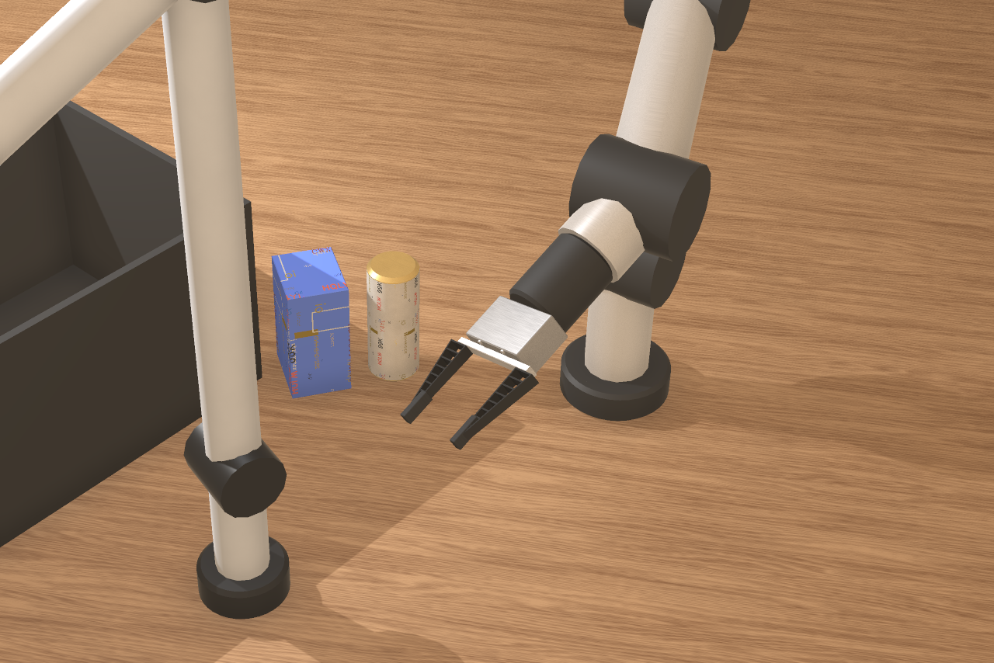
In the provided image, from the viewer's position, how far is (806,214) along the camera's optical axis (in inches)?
85.68

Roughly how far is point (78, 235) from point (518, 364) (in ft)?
2.323

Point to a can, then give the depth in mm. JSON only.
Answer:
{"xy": [393, 315], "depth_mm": 1857}

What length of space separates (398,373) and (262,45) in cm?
71.7

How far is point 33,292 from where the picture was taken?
79.18 inches

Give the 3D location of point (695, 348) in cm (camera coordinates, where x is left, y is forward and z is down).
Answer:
(-21.1, 197.3, 1.9)

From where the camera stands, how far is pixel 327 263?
1.857 meters

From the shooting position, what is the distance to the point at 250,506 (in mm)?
1576

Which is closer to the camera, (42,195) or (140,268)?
(140,268)

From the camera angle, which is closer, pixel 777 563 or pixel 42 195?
pixel 777 563

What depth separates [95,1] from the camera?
49.31 inches

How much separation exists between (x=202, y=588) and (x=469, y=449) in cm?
32.1

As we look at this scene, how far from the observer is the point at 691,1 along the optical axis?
5.497 feet

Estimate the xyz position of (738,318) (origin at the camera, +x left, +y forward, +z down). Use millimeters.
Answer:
(-263, 2016, -14)

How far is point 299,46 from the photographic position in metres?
2.447

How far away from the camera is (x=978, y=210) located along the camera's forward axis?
2195mm

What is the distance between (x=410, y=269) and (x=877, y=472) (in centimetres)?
50.3

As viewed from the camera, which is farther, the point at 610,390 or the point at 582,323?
the point at 582,323
